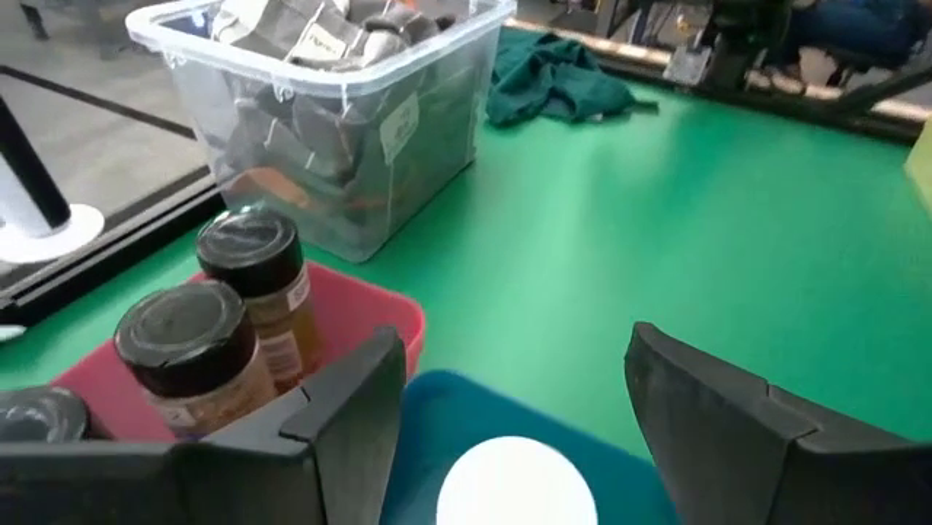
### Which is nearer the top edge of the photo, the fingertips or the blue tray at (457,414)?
The fingertips

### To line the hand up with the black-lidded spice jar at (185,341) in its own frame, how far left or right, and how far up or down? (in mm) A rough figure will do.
Left 113 mm / down 28 mm

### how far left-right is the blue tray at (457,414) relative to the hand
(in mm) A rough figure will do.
Left 16 mm

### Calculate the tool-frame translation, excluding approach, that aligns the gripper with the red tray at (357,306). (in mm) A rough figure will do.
Left 73 mm / down 54 mm

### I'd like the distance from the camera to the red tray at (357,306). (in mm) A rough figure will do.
260 mm

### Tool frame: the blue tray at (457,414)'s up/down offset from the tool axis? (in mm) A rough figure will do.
Down 86 mm

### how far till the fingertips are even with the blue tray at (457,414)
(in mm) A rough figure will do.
89 mm

